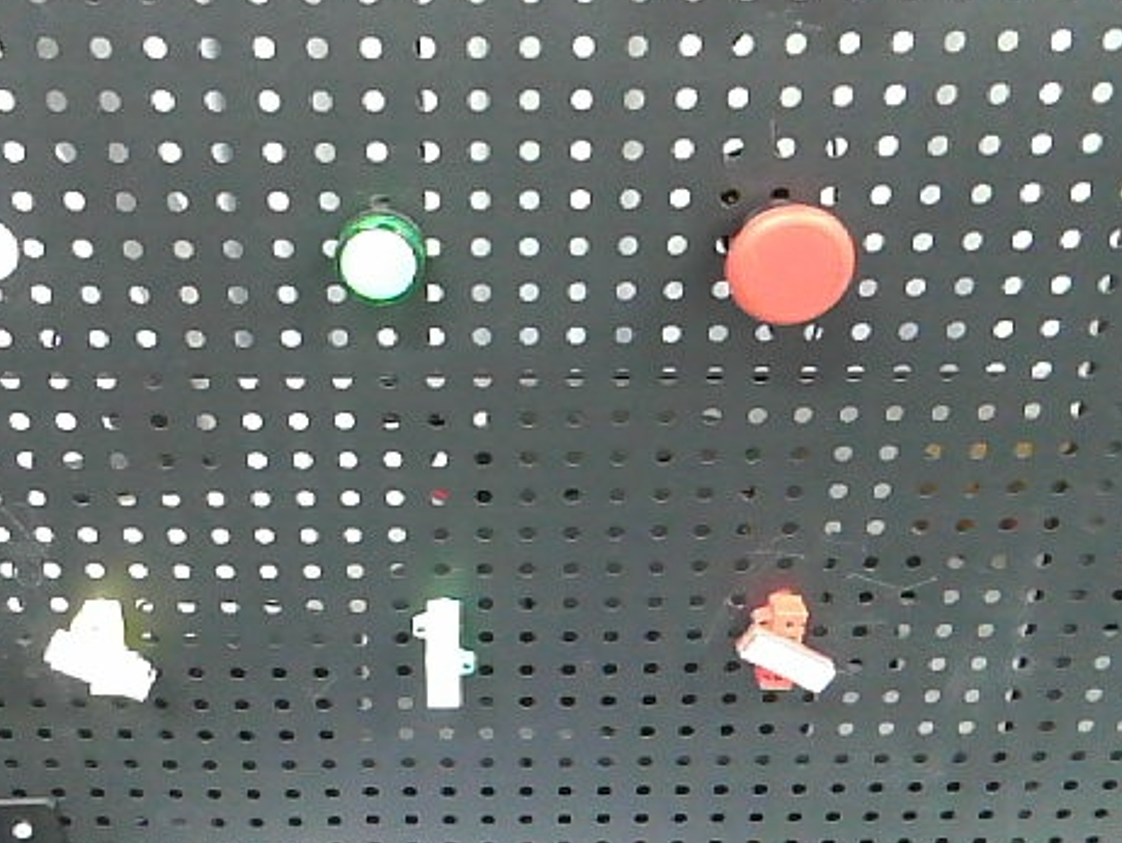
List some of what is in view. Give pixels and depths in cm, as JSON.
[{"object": "black perforated pegboard panel", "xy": [380, 372], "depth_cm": 40.3}]
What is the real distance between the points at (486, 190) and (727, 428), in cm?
11.8
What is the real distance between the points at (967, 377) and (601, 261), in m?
0.14
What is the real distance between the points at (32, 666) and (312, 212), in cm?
22.1
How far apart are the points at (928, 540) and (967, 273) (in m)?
0.10
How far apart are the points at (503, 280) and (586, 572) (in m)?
0.12
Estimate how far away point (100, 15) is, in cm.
35.1
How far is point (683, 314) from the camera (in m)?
0.39
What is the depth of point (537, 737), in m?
0.48
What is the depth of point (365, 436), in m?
0.41
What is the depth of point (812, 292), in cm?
36.6
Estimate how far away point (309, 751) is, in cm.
47.9
